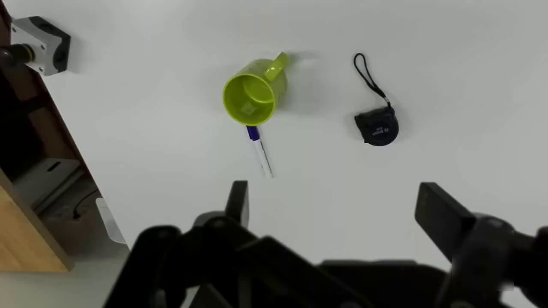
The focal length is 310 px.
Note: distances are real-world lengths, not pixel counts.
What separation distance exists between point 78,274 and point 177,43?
45.25 inches

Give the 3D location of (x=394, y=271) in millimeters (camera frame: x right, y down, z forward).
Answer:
(35, 35, 93)

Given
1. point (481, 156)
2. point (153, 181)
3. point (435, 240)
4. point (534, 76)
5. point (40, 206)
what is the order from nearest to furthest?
1. point (435, 240)
2. point (534, 76)
3. point (481, 156)
4. point (153, 181)
5. point (40, 206)

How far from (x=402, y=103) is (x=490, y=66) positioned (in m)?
0.132

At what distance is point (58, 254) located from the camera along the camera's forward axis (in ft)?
3.701

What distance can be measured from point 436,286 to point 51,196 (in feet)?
6.609

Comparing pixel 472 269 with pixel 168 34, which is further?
pixel 168 34

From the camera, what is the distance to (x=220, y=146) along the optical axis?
0.658 m

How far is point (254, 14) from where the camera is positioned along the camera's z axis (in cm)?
51.6

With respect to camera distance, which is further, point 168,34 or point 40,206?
point 40,206

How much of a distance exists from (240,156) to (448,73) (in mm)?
403

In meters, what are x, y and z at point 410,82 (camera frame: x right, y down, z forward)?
(0.219, -0.119, 0.512)

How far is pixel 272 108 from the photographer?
1.654 feet

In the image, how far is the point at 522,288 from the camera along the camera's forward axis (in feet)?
0.382

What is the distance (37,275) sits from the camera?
50.19 inches

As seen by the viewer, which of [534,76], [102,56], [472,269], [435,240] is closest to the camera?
[472,269]

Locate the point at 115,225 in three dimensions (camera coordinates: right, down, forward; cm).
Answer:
(-56.3, 24.7, 110.3)

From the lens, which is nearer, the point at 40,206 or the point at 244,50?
the point at 244,50

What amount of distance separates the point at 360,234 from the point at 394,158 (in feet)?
0.665

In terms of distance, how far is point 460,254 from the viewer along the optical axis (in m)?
0.092

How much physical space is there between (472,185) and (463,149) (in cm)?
7.9

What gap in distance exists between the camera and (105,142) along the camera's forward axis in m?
0.726

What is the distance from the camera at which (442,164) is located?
569mm
